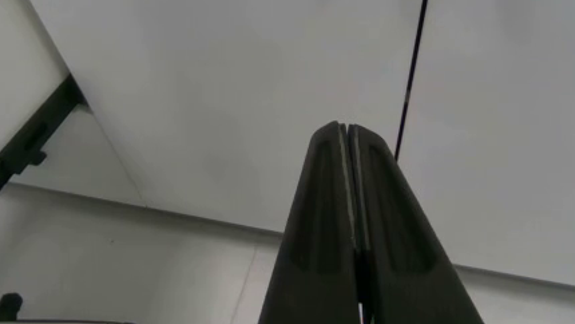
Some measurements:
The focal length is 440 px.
the white cabinet doors at (556, 85) observed depth: 36.8 cm
range to the spot at (372, 16): 36.0 cm
the spot at (91, 78) depth value: 51.5 cm
